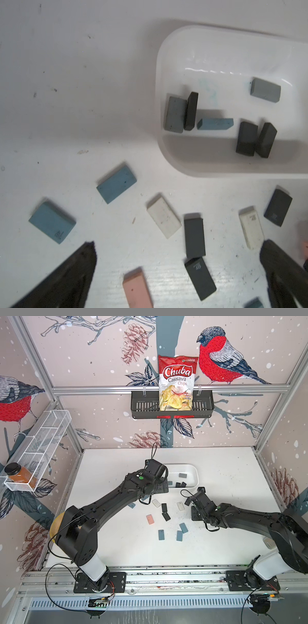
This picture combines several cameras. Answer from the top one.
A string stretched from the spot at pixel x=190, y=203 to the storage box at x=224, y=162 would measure 2.9 in.
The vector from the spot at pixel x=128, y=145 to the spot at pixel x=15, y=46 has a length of 7.6 in.
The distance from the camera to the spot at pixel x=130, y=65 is 10.0 in.
